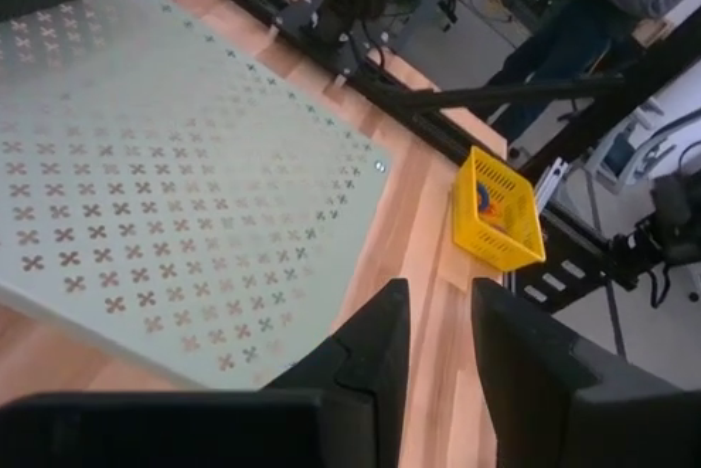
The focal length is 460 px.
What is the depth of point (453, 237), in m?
0.575
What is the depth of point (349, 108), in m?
0.617
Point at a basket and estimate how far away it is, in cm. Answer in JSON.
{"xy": [507, 248], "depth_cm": 56.1}
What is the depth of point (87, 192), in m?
0.198
